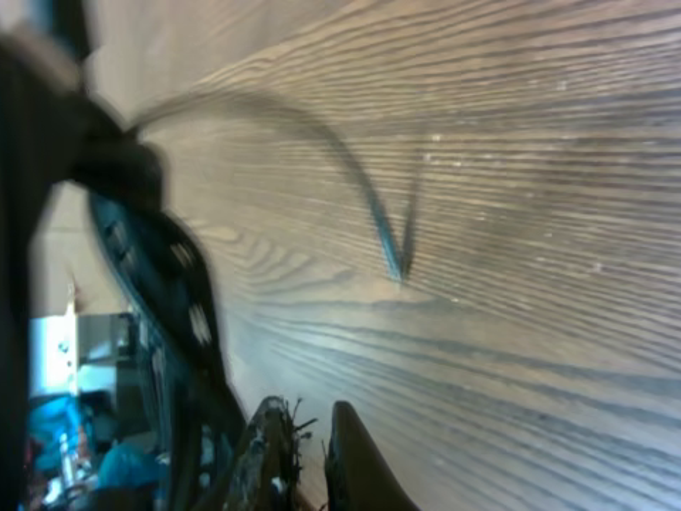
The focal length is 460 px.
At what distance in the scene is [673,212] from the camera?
15.0 cm

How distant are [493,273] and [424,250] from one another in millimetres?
42

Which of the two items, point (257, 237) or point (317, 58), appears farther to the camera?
point (257, 237)

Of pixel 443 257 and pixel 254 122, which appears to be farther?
pixel 254 122

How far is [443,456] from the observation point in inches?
9.12

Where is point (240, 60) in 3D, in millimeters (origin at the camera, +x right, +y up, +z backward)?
(-95, 185, -429)

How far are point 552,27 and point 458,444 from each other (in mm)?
186

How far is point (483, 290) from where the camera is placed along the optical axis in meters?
0.21

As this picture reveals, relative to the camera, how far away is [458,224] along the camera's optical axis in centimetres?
22.0

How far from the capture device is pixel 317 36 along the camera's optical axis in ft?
1.05

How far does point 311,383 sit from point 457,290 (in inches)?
6.12

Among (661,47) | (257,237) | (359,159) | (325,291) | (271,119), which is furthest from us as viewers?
(257,237)

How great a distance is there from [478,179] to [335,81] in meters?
0.14

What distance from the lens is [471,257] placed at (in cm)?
21.5

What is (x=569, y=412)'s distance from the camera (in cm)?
17.8

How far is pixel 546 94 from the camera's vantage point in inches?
7.21

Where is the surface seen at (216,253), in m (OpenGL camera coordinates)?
(-0.134, 0.002, -0.490)
